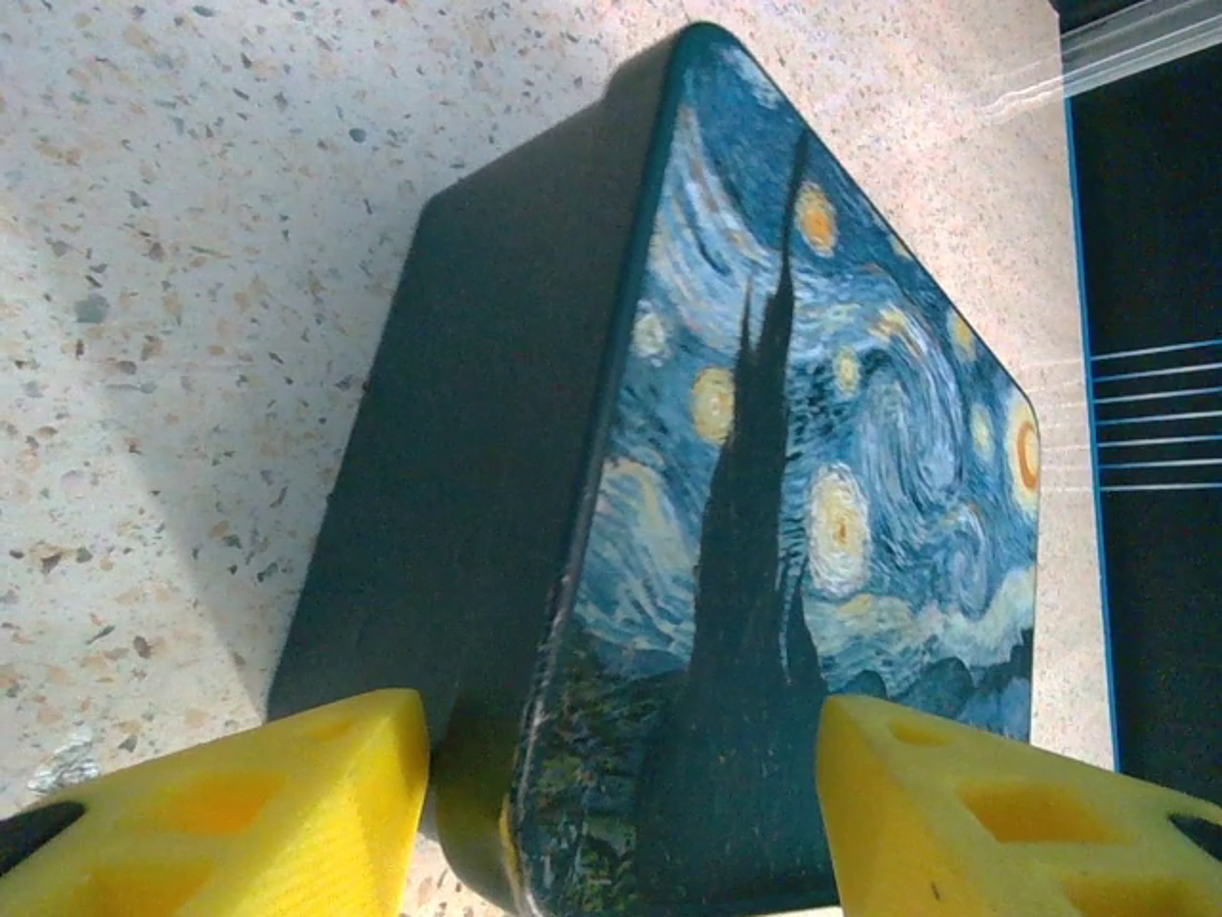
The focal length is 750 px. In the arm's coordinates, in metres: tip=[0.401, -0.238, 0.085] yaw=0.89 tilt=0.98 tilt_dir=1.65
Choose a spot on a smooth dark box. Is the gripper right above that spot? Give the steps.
Smooth dark box: pixel (499, 423)
Spot straight below the gripper: (621, 730)
Error right in the picture ≈ -0.006 m
Error up in the picture ≈ 0.041 m
Picture right, in the arm's axes = (cos(yaw), sin(yaw)) = (cos(0.89), sin(0.89)) = (0.629, 0.777)
Picture up, in the arm's axes = (-sin(yaw), cos(yaw)) = (-0.777, 0.629)
Move = error right · picture right + error up · picture up = -0.006 · (0.629, 0.777) + 0.041 · (-0.777, 0.629) = (-0.036, 0.021) m
Goal = tip + move = (0.401, -0.238) + (-0.036, 0.021) = (0.365, -0.217) m
Length of the move = √((-0.036)² + 0.021²) = 0.042 m
Lined up (within 0.02 m)? 0.042 ≥ 0.02, so no
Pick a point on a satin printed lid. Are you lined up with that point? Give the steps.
Satin printed lid: pixel (821, 480)
Spot straight below the gripper: (621, 730)
Error right in the picture ≈ 0.045 m
Error up in the picture ≈ 0.035 m
Picture right, in the arm's axes = (cos(yaw), sin(yaw)) = (cos(0.89), sin(0.89)) = (0.629, 0.777)
Picture up, in the arm's axes = (-sin(yaw), cos(yaw)) = (-0.777, 0.629)
Move = error right · picture right + error up · picture up = 0.045 · (0.629, 0.777) + 0.035 · (-0.777, 0.629) = (0.001, 0.057) m
Goal = tip + move = (0.401, -0.238) + (0.001, 0.057) = (0.402, -0.181) m
Length of the move = √(0.001² + 0.057²) = 0.057 m
Lined up (within 0.02 m)? 0.057 ≥ 0.02, so no
